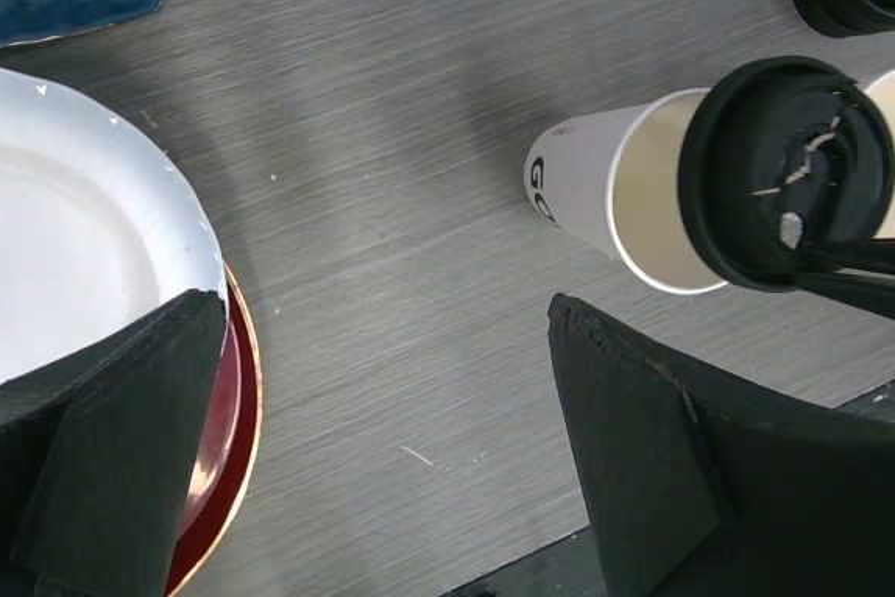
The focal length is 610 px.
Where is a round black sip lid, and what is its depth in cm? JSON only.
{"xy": [786, 141], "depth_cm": 21.1}
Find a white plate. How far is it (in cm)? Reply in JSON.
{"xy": [50, 226], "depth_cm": 28.9}
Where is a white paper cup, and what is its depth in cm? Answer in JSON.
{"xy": [599, 169], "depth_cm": 25.6}
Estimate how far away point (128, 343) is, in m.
0.10
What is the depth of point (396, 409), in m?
0.36
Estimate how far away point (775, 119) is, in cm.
20.8
